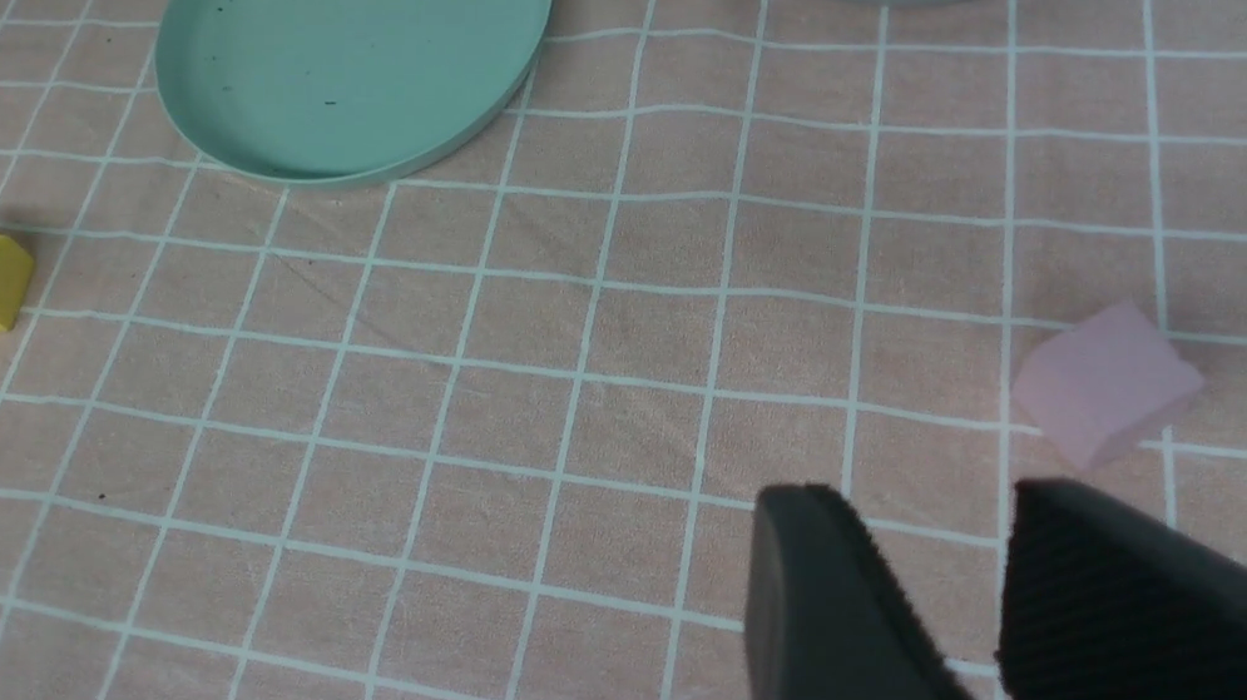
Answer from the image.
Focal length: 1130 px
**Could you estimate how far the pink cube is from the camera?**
Looks like 341 mm.

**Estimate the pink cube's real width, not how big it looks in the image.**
Looks like 45 mm.

